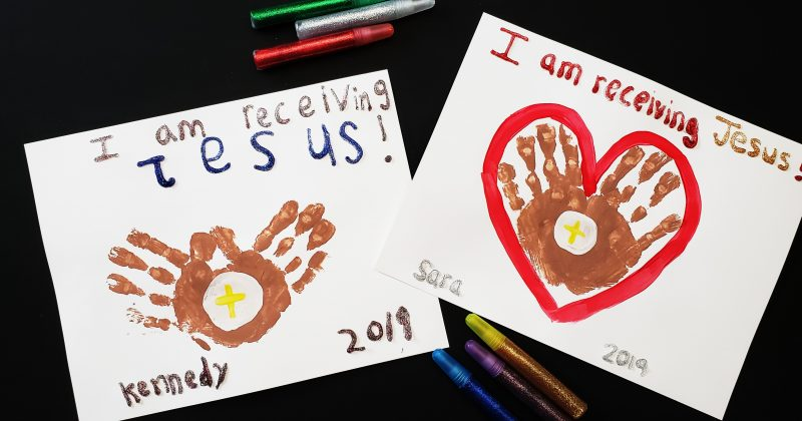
Q1. Measure how far the red paint heart at (x=588, y=188) and point (x=135, y=258) are from each other. Measure in cm.
A1. 34.8

Q2. From this vantage point, how far off is the red paint heart at (x=588, y=188)? Measure in cm.
A2. 58.2

Q3. Checking: how far is the glitter glue pen at (x=321, y=45) from my camera right now? Measure in cm.
A3. 56.2

Q4. Estimate how far from the lens point (x=135, y=258) is. Measure in cm.
A4. 56.3

Q5. How far away does point (x=199, y=266) sit from the point where this was shot? Measure in cm.
A5. 56.5

Q6. Point (x=595, y=299) — depth? Measure in cm.
A6. 58.0

Q7. Estimate depth: point (x=139, y=310). Measure in cm.
A7. 56.2

Q8. What is the distance between the glitter glue pen at (x=321, y=45) and point (x=199, y=266), measured point to point? Measure in cm.
A8. 18.9

